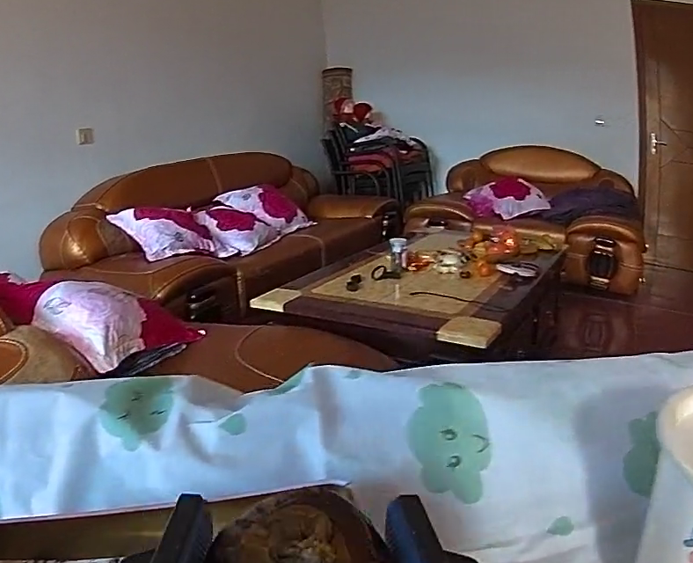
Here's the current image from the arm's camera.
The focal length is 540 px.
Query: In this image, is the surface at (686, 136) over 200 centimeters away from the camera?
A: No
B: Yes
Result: B
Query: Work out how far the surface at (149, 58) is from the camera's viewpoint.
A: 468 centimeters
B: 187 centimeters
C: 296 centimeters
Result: C
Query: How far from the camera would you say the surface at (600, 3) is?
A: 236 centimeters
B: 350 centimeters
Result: B
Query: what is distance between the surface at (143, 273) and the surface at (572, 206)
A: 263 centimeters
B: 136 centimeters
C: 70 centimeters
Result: A
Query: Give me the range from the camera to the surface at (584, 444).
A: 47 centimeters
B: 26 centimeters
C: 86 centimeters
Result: B
